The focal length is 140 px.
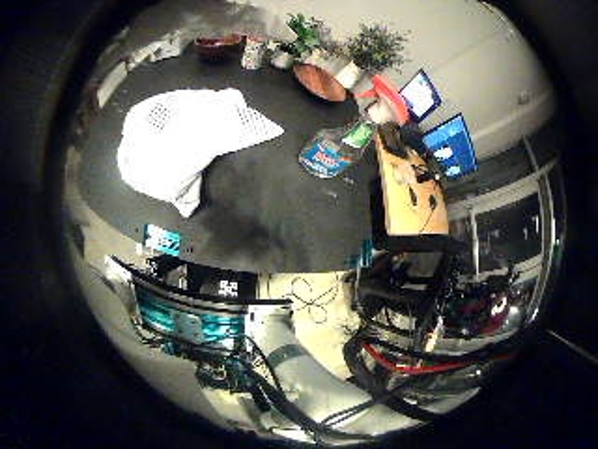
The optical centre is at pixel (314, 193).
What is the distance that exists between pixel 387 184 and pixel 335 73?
0.673 meters

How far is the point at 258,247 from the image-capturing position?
269 millimetres

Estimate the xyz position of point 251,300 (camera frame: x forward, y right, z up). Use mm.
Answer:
(300, -184, -306)

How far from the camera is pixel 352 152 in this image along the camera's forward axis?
28.0cm

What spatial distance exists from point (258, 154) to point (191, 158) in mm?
157

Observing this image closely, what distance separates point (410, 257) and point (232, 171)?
7.893ft

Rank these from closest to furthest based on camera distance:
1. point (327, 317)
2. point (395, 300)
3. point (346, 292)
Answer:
point (395, 300) < point (327, 317) < point (346, 292)

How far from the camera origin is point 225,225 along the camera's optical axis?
248 mm

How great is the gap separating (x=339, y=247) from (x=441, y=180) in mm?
1761

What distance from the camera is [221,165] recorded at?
0.897 ft

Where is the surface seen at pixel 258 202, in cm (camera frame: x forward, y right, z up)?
(29.7, -13.1, -3.0)

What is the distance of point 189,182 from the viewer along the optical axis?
0.204 meters

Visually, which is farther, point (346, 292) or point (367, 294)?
point (346, 292)

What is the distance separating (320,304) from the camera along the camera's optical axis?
104.5 centimetres

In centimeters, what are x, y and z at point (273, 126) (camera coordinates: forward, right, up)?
(35.4, -12.0, 17.3)

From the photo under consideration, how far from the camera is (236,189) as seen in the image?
27.9cm

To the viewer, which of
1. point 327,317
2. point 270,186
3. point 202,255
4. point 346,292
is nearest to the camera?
point 202,255

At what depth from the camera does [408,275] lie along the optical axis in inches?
53.22

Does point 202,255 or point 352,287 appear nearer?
point 202,255

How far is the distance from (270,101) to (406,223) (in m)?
0.769

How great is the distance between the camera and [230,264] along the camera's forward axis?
230 millimetres

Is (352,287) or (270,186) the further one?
(352,287)

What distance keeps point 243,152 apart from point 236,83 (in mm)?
275
